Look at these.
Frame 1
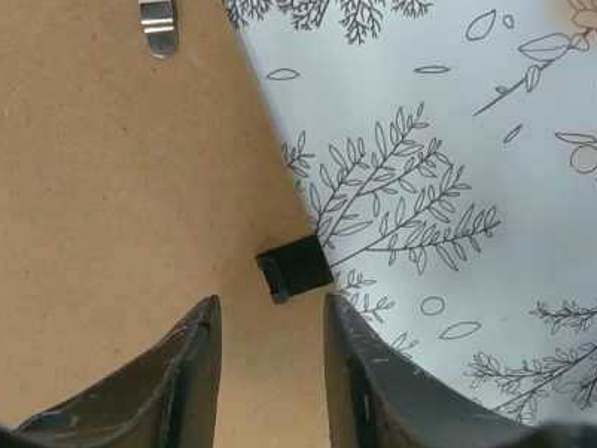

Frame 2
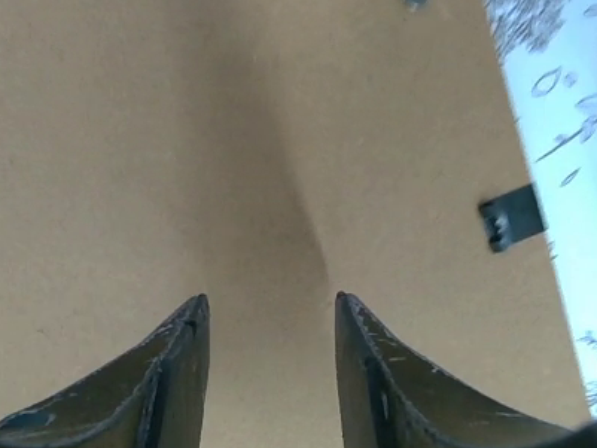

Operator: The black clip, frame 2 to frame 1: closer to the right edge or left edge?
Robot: left edge
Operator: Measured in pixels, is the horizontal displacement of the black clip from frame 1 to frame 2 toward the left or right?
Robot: right
